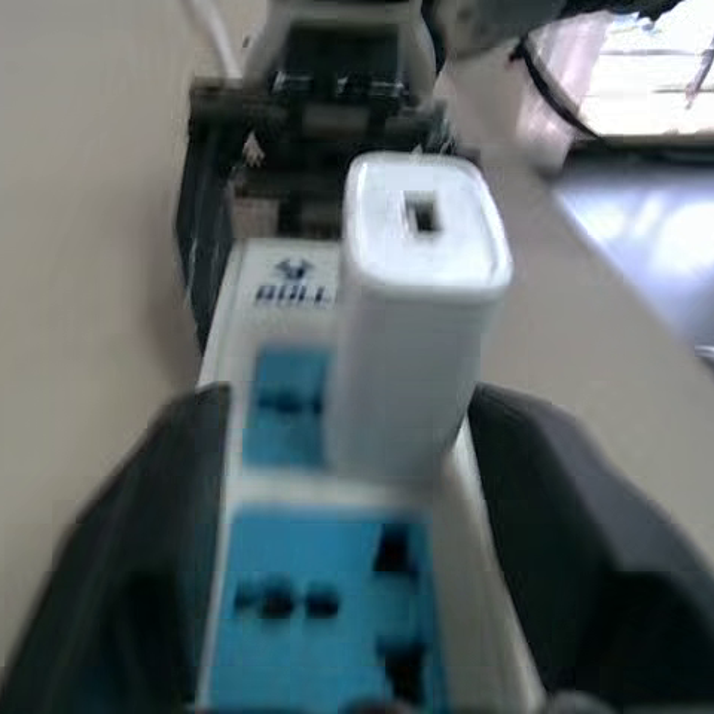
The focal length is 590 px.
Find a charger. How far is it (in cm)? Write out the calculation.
Location: (408, 341)
Opposite edges: (339, 308), (487, 323)
Apparent size = √((487 − 339)² + (323 − 308)²) = 149 px
Physical size ≈ 2.1 cm
Distance from the camera = focal length × physical size / apparent size = 590 × 2.1 / 149 = 8.3 cm
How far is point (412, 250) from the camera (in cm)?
8.7
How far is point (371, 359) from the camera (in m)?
0.09
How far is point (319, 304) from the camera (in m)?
0.14
